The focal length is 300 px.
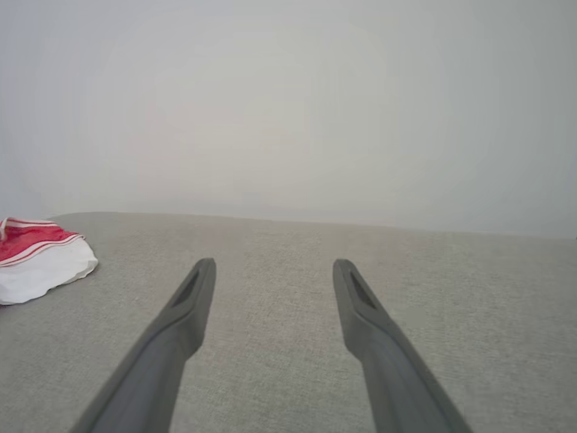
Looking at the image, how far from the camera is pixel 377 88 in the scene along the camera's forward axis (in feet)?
1.518

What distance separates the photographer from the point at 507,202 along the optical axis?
49.3 cm

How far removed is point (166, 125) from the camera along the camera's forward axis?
0.571 meters

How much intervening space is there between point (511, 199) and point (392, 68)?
0.280 m

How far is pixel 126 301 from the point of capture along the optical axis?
0.283m

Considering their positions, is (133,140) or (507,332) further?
(133,140)

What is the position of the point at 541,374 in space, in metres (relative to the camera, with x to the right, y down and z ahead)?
(0.162, 0.101, 0.195)

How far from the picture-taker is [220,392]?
0.655 ft

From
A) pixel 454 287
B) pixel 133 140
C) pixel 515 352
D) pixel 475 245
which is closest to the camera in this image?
pixel 515 352

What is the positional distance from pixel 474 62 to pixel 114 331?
1.772 ft

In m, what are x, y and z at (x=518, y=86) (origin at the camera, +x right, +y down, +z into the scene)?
(0.316, -0.179, 0.420)

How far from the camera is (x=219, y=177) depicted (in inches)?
23.53

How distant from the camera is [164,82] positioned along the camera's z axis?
20.95 inches

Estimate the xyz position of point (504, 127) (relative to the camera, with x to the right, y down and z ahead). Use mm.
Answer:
(314, -129, 447)

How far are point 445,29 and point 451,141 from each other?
0.511 feet

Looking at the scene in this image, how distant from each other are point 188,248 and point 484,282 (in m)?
0.307

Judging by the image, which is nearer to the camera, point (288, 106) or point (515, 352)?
point (515, 352)

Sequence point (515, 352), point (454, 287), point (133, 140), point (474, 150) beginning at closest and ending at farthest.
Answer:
point (515, 352) < point (454, 287) < point (474, 150) < point (133, 140)

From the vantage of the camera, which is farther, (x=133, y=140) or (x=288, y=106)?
(x=133, y=140)

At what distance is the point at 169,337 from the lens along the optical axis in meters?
0.075

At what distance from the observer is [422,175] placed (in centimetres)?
50.7

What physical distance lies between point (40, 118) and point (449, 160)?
33.04 inches

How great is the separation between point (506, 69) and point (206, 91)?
45.6 cm
